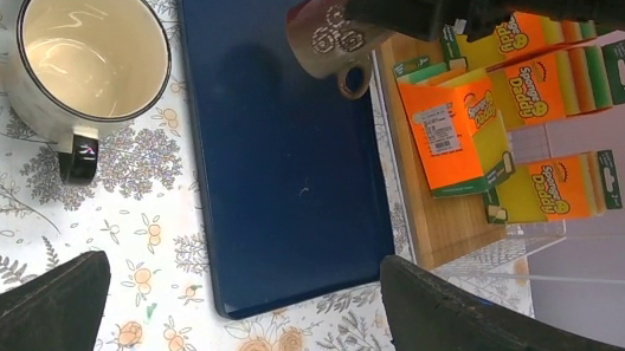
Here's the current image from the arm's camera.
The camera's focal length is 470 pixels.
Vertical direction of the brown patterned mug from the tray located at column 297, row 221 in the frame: up
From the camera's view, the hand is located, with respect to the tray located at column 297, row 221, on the left.
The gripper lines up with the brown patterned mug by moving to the right.
